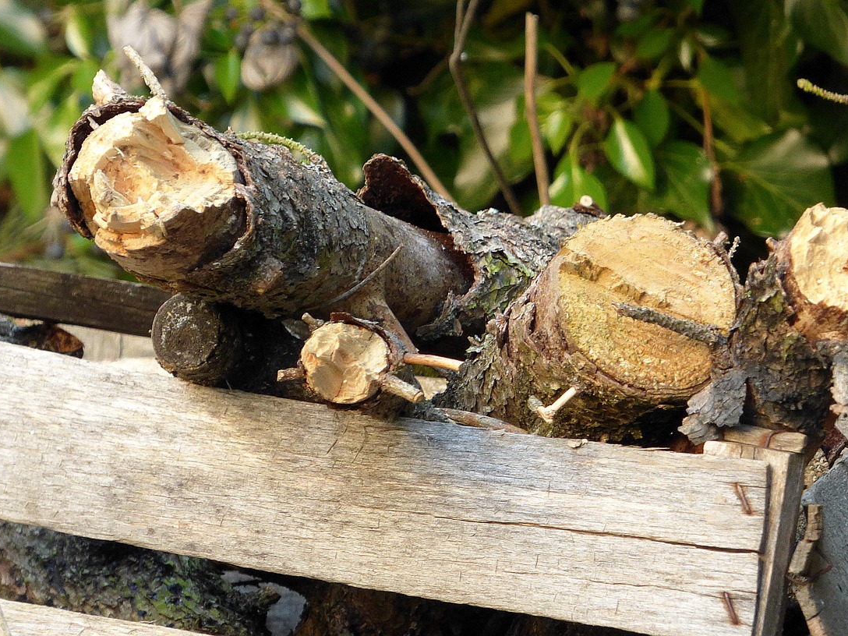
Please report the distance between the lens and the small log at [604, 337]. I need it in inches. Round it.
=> Around 28 in
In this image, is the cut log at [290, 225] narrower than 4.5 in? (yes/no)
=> Yes
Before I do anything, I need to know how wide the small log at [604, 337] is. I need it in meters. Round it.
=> Around 0.10 m
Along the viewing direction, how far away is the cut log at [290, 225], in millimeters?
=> Around 699 mm
